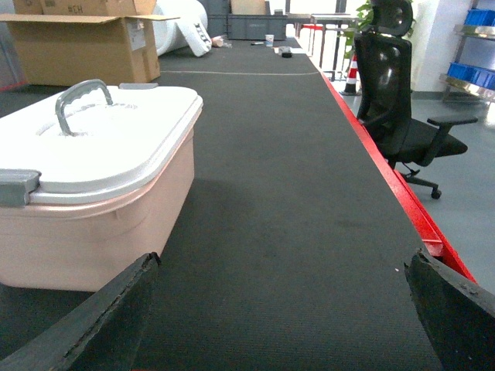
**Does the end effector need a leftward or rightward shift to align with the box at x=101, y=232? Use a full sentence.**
To bring the tool in line with the box at x=101, y=232, nudge it left.

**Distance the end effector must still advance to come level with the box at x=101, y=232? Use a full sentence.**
Along the gripper's pointing direction, the box at x=101, y=232 lies ahead of the fingertips by 14.4 cm.

